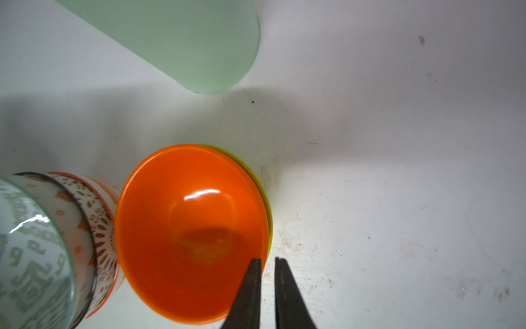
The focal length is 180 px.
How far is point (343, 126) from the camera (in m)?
0.170
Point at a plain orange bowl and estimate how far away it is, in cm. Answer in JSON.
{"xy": [188, 228], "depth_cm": 14.9}
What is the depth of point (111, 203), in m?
0.136
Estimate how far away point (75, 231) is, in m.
0.109
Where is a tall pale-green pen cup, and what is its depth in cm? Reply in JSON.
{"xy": [182, 43], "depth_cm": 11.3}
